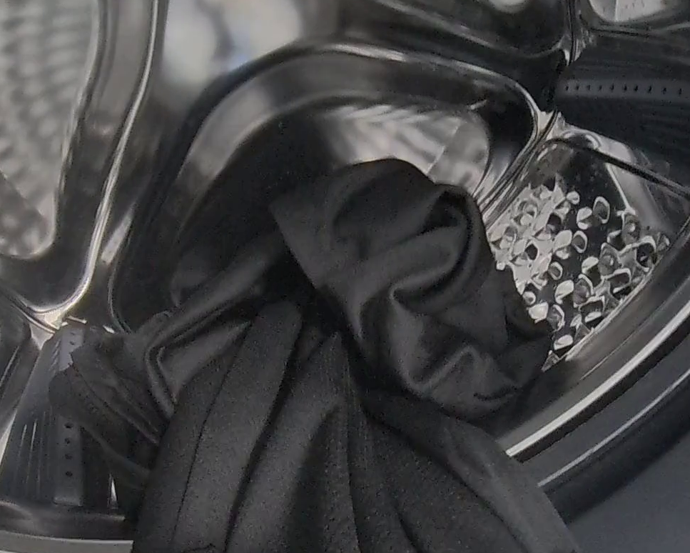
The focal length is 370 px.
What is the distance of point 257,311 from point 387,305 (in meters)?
0.060

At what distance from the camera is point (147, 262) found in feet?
0.815

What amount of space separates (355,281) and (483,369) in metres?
0.058

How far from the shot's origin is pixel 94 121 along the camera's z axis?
0.651 ft

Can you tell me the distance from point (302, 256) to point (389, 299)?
40 millimetres

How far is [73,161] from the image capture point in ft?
0.687

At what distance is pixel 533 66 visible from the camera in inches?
10.62

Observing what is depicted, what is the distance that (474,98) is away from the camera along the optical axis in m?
0.277

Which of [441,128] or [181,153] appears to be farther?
[441,128]

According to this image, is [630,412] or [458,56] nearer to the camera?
[630,412]

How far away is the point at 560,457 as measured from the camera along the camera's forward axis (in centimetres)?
9.4

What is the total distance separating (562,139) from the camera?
0.938ft

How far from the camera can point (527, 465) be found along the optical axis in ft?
0.328

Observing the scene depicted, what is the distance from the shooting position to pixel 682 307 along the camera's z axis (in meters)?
0.095

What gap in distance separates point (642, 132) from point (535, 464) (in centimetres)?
22.8

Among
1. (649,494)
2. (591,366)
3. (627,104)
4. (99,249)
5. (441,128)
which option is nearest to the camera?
(649,494)

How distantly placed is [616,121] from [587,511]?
0.248m

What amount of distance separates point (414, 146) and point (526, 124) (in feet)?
0.348

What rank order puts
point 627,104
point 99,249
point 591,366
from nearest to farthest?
point 591,366
point 627,104
point 99,249

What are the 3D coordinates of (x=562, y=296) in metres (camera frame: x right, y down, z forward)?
(0.156, 0.009, 0.242)

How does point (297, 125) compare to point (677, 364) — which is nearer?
point (677, 364)

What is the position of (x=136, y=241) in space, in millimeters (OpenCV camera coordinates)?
(-139, -28, 240)

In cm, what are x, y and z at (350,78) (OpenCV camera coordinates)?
(0.2, -12.6, 23.1)
